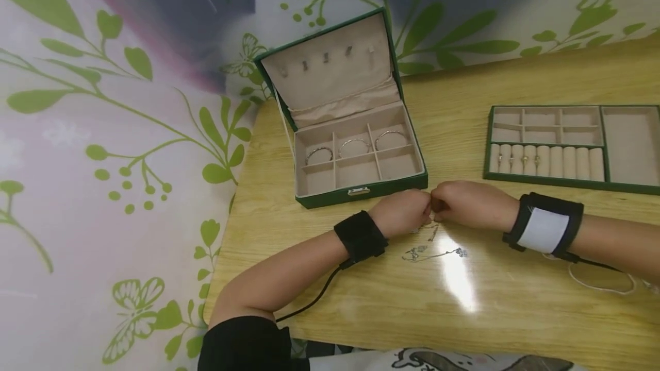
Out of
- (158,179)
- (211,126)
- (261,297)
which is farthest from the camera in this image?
(211,126)

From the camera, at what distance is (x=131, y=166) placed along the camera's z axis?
0.363 metres

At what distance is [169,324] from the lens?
40.8 cm

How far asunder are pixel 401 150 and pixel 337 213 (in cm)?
17.7

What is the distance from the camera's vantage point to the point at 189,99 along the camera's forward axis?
1.589 feet

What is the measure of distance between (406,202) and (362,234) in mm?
88

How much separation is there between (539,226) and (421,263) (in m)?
0.171

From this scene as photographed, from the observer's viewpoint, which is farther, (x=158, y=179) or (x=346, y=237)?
(x=158, y=179)

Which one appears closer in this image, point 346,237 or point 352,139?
point 346,237

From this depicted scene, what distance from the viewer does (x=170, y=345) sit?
40.5 cm

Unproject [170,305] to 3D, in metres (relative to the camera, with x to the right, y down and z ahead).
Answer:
(-0.254, 0.213, 0.413)

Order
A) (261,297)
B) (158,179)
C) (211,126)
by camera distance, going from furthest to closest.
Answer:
(211,126)
(158,179)
(261,297)

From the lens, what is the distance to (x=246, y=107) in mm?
640

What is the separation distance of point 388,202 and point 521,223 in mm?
155

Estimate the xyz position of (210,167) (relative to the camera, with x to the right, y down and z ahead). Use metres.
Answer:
(-0.228, -0.039, 0.495)

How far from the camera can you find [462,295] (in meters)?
0.366

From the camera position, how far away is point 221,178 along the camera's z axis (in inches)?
20.87

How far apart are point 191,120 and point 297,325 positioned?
0.437 metres

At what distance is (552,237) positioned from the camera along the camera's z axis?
0.276 metres

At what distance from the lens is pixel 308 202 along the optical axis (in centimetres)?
49.6

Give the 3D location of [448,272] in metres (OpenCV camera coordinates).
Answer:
(0.176, 0.143, 0.387)

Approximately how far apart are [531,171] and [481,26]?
0.283 meters
